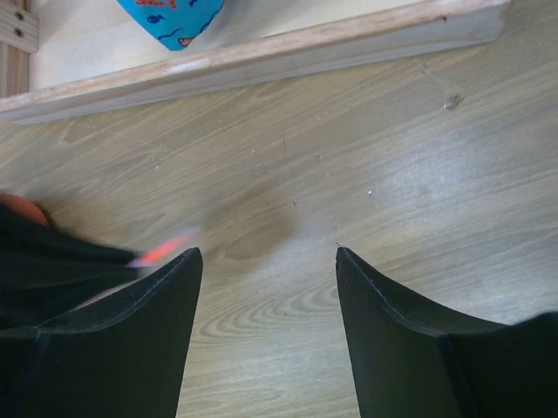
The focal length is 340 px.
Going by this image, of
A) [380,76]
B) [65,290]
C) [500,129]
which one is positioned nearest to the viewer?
[65,290]

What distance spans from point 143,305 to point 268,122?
28.3 centimetres

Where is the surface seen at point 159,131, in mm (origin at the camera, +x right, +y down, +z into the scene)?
(-140, -90, 391)

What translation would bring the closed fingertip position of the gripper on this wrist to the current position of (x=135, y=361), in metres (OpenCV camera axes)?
(-0.029, 0.016, -0.068)

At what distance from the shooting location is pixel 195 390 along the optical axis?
1.191 feet

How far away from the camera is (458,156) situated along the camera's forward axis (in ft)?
0.935

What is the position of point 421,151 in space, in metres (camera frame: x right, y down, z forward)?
(0.121, -0.051, 0.295)

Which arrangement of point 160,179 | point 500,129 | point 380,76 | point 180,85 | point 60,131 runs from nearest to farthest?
point 500,129
point 380,76
point 180,85
point 160,179
point 60,131

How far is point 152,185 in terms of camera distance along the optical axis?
1.284ft

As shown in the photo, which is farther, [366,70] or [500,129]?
[366,70]

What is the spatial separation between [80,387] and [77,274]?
0.200 m

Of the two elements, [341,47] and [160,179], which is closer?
[341,47]

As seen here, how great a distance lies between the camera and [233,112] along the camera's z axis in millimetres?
359

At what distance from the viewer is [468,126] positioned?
28.3 centimetres

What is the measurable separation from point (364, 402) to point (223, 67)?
294mm

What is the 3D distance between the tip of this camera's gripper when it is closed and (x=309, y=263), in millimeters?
182

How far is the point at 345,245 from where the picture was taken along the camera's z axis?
0.315 m

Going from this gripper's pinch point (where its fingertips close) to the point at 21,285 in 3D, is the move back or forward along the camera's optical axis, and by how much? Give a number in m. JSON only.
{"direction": "forward", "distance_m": 0.049}

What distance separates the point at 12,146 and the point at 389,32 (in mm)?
512

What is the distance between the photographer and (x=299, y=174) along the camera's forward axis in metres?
0.332

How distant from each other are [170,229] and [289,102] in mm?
189

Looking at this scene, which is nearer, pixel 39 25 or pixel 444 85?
pixel 444 85

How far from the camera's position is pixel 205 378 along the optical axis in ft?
1.180

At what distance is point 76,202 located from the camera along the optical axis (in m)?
0.431

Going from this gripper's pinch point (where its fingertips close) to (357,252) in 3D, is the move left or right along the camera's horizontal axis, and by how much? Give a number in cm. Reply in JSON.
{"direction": "right", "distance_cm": 7.5}

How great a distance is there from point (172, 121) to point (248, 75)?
11.0cm

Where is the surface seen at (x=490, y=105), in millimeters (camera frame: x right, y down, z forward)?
(172, -86, 278)
